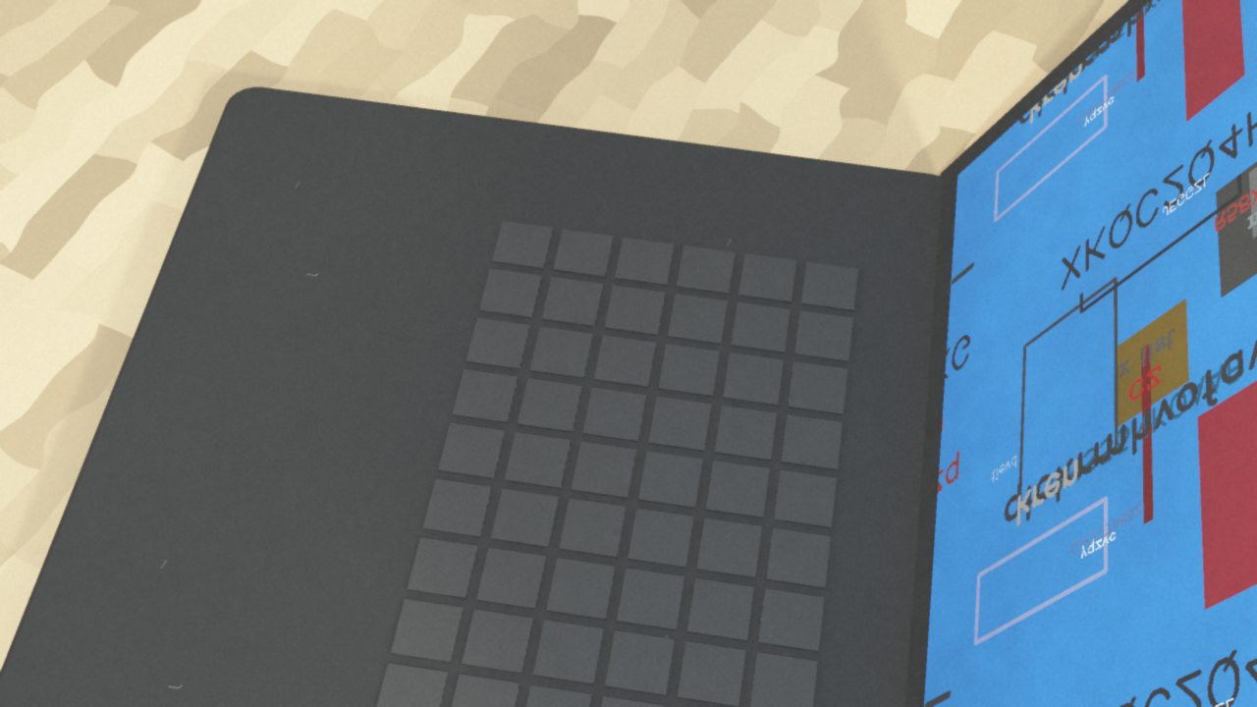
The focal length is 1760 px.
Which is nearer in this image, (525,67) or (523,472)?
(523,472)

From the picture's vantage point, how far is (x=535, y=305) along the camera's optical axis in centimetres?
52.9

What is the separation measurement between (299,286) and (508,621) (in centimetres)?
13.1

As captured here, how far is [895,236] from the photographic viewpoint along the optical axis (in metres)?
0.547

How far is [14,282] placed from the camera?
0.545 meters

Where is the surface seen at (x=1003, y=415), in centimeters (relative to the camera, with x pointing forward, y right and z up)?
(46.7, 10.0, -1.7)

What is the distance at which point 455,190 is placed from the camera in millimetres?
554

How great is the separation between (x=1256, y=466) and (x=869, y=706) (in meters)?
0.132

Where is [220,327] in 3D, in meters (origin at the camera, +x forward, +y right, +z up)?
(0.522, -0.121, 0.008)

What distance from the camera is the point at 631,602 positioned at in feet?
1.544

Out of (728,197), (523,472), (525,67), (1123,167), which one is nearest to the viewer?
(1123,167)

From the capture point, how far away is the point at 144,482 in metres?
0.490

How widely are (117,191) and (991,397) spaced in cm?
28.6

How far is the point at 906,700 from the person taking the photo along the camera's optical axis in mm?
456

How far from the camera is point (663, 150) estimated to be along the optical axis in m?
0.566

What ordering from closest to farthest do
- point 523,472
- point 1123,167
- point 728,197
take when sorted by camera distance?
point 1123,167, point 523,472, point 728,197

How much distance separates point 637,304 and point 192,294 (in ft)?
0.440

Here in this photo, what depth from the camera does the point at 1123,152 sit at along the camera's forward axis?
46.3 cm

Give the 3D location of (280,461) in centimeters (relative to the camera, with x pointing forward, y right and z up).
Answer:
(49.5, -9.8, -3.0)

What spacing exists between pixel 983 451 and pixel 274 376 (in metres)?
0.204

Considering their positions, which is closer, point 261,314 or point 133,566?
point 133,566

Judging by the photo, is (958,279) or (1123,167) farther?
(958,279)

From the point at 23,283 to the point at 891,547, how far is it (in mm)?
278
